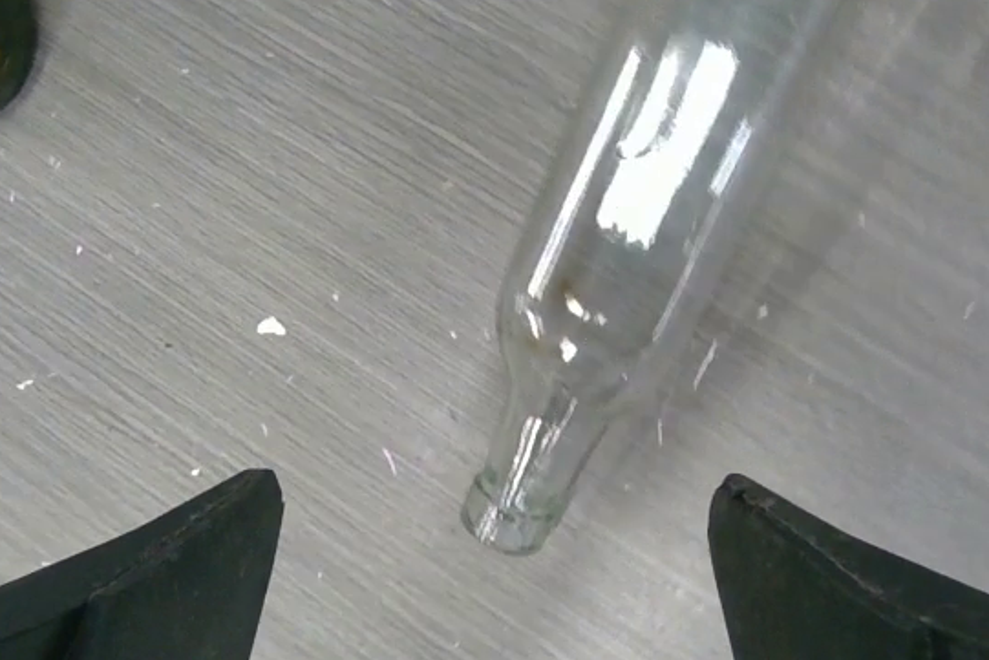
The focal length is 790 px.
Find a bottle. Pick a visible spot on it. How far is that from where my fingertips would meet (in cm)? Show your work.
Where the fingertips would meet: at (488, 488), depth ≈ 14.9 cm
Bottle: at (737, 6), depth ≈ 24.9 cm
Ahead = object depth − fingertip depth = 24.9 − 14.9 = 10.0 cm
Right of the fingertips ≈ 7.7 cm
Down from the fingertips ≈ -14.0 cm
Straight-line distance = √(ahead² + right² + down²) = √(10.0² + 7.7² + (-14.0)²) = 18.8 cm
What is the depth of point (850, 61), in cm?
24.5
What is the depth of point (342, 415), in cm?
28.5
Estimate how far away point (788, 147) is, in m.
0.25
